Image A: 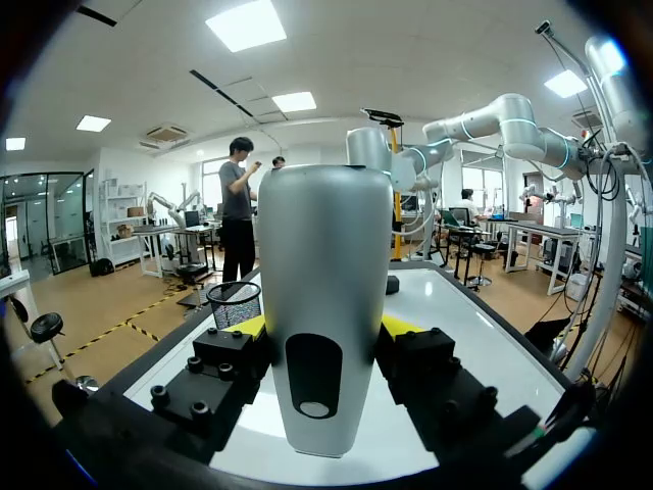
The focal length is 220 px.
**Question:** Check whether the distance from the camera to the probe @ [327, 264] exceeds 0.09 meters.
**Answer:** No.

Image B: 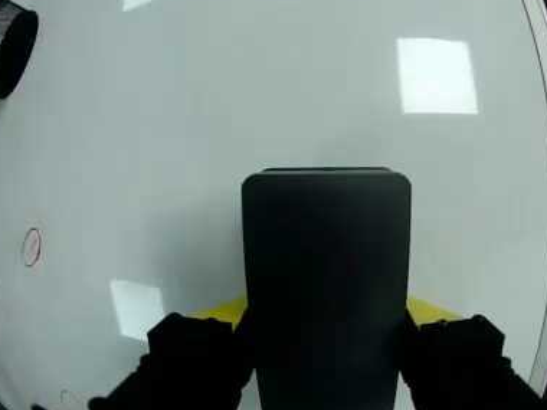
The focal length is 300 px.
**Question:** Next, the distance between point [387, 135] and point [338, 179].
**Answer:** approx 0.05 meters

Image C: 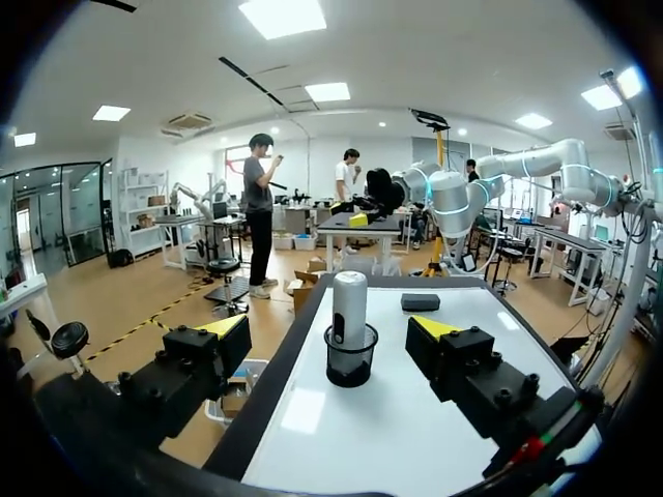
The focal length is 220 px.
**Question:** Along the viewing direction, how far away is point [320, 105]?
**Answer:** 3.32 meters, roughly.

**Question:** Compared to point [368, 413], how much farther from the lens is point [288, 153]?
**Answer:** It's 5.03 meters farther away.

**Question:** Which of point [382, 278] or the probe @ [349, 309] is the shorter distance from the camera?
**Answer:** The probe @ [349, 309] is nearer the lens.

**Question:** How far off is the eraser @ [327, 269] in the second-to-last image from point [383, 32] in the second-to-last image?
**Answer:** Close to 0.11 meters.

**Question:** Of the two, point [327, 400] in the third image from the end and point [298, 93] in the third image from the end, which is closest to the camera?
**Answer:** Going with point [327, 400] in the third image from the end.

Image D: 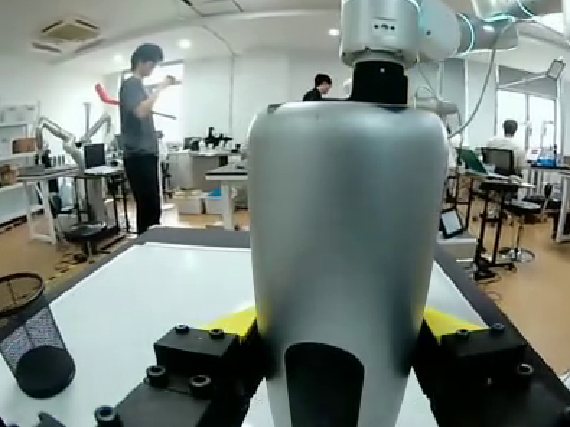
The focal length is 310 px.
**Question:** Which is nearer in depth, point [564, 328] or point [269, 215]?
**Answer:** It looks like point [269, 215] is nearer.

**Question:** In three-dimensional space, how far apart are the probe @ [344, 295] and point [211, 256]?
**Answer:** They're about 0.50 meters apart.

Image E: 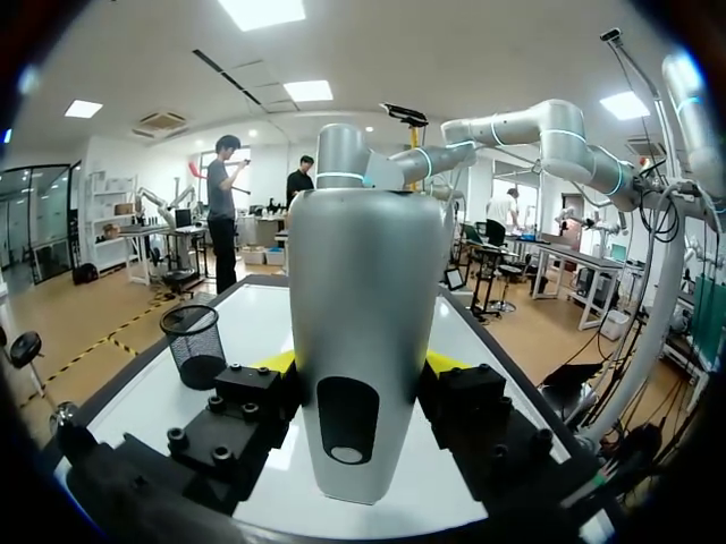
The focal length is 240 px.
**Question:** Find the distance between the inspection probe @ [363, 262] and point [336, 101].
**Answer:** ~3.88 meters

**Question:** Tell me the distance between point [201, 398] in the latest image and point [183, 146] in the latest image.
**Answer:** ~6.04 meters

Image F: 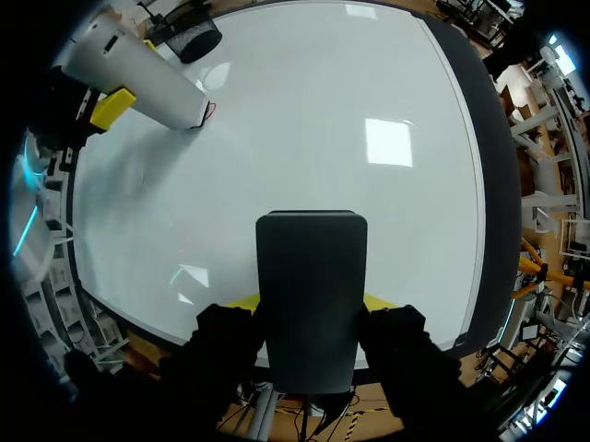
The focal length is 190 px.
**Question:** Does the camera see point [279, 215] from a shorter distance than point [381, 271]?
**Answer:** Yes.

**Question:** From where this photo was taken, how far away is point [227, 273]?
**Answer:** The camera is 0.19 meters from point [227, 273].

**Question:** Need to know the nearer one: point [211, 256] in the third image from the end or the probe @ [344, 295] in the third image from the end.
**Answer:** Looks like the probe @ [344, 295] in the third image from the end.

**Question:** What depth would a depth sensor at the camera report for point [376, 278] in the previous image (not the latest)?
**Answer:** The depth is 0.07 meters.

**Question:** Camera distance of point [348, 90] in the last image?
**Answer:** Depth: 0.18 meters.

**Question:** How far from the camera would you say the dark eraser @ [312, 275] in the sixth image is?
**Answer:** Depth: 0.08 meters.

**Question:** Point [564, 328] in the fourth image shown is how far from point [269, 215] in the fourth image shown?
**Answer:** They're about 1.94 meters apart.

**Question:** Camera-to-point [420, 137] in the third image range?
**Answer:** Somewhere near 4.68 meters.

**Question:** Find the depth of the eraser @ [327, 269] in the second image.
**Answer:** Looks like 0.08 meters.

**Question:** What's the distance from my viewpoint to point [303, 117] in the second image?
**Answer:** 0.13 meters from the camera.

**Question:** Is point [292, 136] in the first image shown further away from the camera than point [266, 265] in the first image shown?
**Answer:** Yes.

